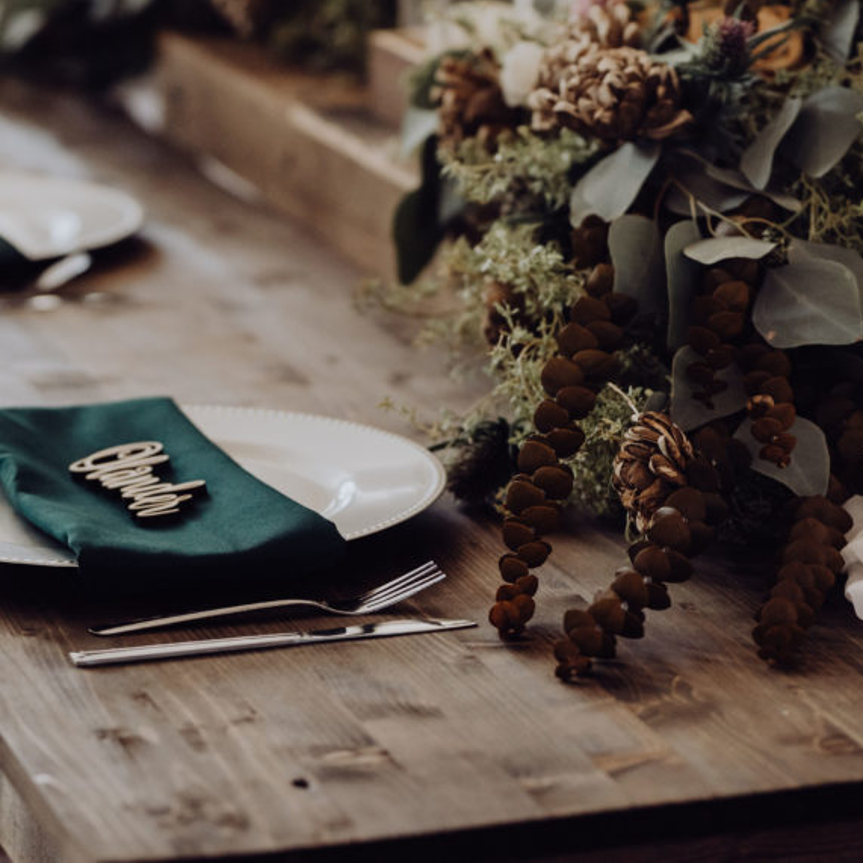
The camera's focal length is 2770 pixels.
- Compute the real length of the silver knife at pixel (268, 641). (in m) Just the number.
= 0.19
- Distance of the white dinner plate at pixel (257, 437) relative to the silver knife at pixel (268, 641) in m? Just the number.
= 0.24
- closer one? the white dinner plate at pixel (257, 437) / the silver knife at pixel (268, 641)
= silver knife
